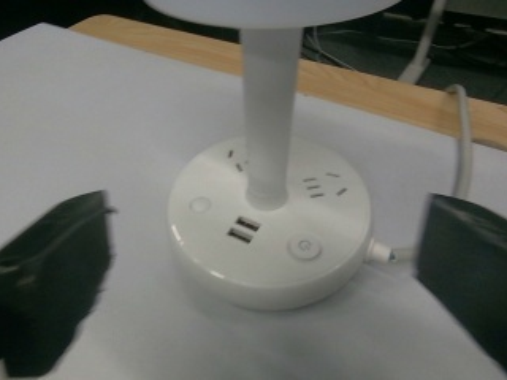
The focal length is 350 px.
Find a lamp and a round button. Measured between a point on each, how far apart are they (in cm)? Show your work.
Lamp: at (268, 208), depth ~ 18.9 cm
Round button: at (303, 243), depth ~ 17.5 cm
Gap in the image plane ~ 2.3 cm
Depth gap = 18.9 - 17.5 = 1.4 cm
Distance = sqrt(gap in the image plane**2 + depth gap**2) = sqrt(2.3**2 + 1.4**2) = 2.7 cm
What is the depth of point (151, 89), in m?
0.340
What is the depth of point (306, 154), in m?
0.220
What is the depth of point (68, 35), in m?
0.439
